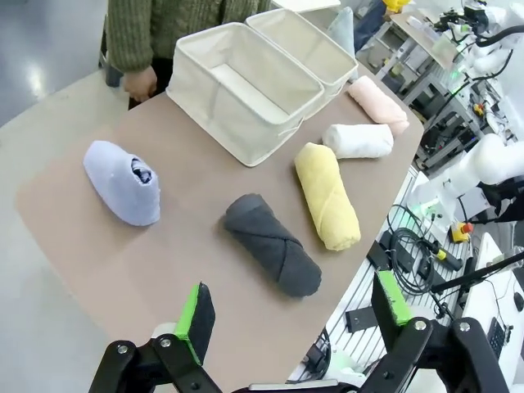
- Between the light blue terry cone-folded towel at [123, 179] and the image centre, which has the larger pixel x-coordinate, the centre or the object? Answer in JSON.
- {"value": "the centre"}
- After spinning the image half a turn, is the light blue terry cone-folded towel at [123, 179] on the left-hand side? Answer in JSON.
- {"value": "no"}
